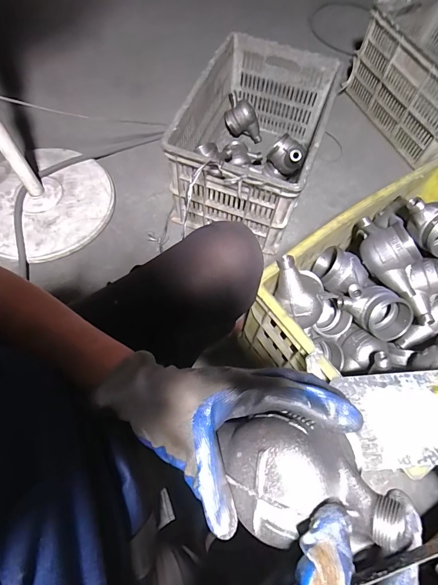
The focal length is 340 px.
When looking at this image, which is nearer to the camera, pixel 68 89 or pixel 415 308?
pixel 415 308

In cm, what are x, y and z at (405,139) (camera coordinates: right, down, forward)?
(57.7, -47.2, 104.7)

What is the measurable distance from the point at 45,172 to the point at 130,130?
0.931 ft

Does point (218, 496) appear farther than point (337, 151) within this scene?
No

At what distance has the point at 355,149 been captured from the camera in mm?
1099

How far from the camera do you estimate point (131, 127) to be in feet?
3.353

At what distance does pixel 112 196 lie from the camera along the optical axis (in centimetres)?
96.1

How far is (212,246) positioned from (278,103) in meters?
0.790

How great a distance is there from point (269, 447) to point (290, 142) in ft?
2.577

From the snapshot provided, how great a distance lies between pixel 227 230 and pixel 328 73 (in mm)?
696

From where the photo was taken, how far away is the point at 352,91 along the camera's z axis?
3.787ft

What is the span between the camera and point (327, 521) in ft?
0.605

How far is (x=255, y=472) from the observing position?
0.702ft

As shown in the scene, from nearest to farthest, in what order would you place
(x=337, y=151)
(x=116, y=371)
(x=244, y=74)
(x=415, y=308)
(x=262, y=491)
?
(x=262, y=491), (x=116, y=371), (x=415, y=308), (x=244, y=74), (x=337, y=151)

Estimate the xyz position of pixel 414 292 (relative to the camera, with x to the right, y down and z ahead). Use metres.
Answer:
(0.338, 0.000, 0.586)

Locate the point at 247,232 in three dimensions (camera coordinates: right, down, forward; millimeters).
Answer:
(35, -75, 421)

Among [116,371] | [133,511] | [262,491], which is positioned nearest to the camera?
[262,491]

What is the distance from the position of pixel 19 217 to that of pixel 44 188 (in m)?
0.104

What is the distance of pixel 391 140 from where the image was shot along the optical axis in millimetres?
1106

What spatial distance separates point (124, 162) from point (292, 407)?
3.265 feet

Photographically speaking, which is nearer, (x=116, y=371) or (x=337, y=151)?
(x=116, y=371)

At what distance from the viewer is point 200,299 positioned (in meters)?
0.399

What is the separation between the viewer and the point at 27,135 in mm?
1057
